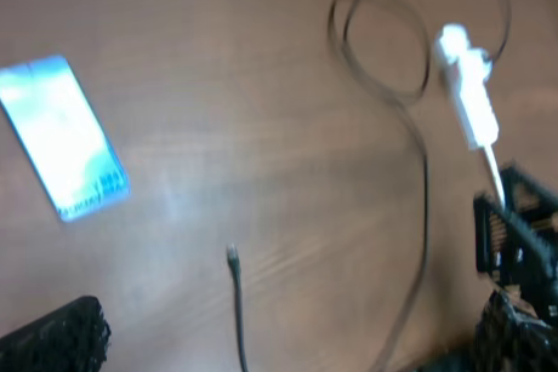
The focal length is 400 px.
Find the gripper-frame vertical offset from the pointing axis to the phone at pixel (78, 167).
4.0 in down.
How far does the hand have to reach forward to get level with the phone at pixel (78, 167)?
About 12.3 in.
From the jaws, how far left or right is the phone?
9.4 in left.
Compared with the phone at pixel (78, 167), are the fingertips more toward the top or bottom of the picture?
Bottom.
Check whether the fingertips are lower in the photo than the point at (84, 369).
No.
